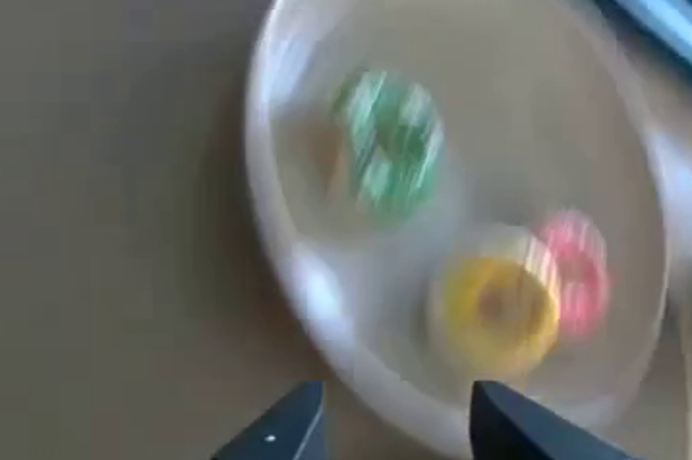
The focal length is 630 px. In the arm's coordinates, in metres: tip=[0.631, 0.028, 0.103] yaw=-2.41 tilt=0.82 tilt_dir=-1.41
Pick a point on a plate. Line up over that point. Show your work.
Plate: at (457, 16)
Where the gripper would land: (221, 441)
Offset right in the image ~ 0.079 m
Offset up in the image ~ 0.170 m
Image right, in the arm's axes = (cos(yaw), sin(yaw)) = (cos(-2.41), sin(-2.41)) = (-0.744, -0.668)
Image up, in the arm's axes = (-sin(yaw), cos(yaw)) = (0.668, -0.744)
Move = offset right * image right + offset up * image up = 0.079 * (-0.744, -0.668) + 0.170 * (0.668, -0.744) = (0.055, -0.179) m
Target = tip + move = (0.631, 0.028) + (0.055, -0.179) = (0.686, -0.151) m
Distance to move = sqrt(0.055**2 + (-0.179)**2) = 0.187 m
Lined up to begin with (within 0.02 m)? 0.187 >= 0.02, so no
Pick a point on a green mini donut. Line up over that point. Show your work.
Green mini donut: at (387, 118)
Where the gripper would land: (221, 441)
Offset right in the image ~ 0.046 m
Offset up in the image ~ 0.113 m
Image right, in the arm's axes = (cos(yaw), sin(yaw)) = (cos(-2.41), sin(-2.41)) = (-0.744, -0.668)
Image up, in the arm's axes = (-sin(yaw), cos(yaw)) = (0.668, -0.744)
Move = offset right * image right + offset up * image up = 0.046 * (-0.744, -0.668) + 0.113 * (0.668, -0.744) = (0.041, -0.115) m
Target = tip + move = (0.631, 0.028) + (0.041, -0.115) = (0.672, -0.087) m
Distance to move = sqrt(0.041**2 + (-0.115)**2) = 0.122 m
Lined up to begin with (within 0.02 m)? 0.122 >= 0.02, so no
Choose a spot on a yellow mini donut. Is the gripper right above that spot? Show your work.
Yellow mini donut: at (495, 314)
Where the gripper would land: (221, 441)
Offset right in the image ~ 0.089 m
Offset up in the image ~ 0.047 m
Image right, in the arm's axes = (cos(yaw), sin(yaw)) = (cos(-2.41), sin(-2.41)) = (-0.744, -0.668)
Image up, in the arm's axes = (-sin(yaw), cos(yaw)) = (0.668, -0.744)
Move = offset right * image right + offset up * image up = 0.089 * (-0.744, -0.668) + 0.047 * (0.668, -0.744) = (-0.035, -0.094) m
Target = tip + move = (0.631, 0.028) + (-0.035, -0.094) = (0.596, -0.066) m
Distance to move = sqrt((-0.035)**2 + (-0.094)**2) = 0.100 m
Lined up (within 0.02 m)? 0.100 >= 0.02, so no
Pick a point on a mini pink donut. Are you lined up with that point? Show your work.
Mini pink donut: at (573, 238)
Where the gripper would land: (221, 441)
Offset right in the image ~ 0.145 m
Offset up in the image ~ 0.090 m
Image right, in the arm's axes = (cos(yaw), sin(yaw)) = (cos(-2.41), sin(-2.41)) = (-0.744, -0.668)
Image up, in the arm's axes = (-sin(yaw), cos(yaw)) = (0.668, -0.744)
Move = offset right * image right + offset up * image up = 0.145 * (-0.744, -0.668) + 0.090 * (0.668, -0.744) = (-0.048, -0.164) m
Target = tip + move = (0.631, 0.028) + (-0.048, -0.164) = (0.583, -0.136) m
Distance to move = sqrt((-0.048)**2 + (-0.164)**2) = 0.171 m
Lined up (within 0.02 m)? 0.171 >= 0.02, so no
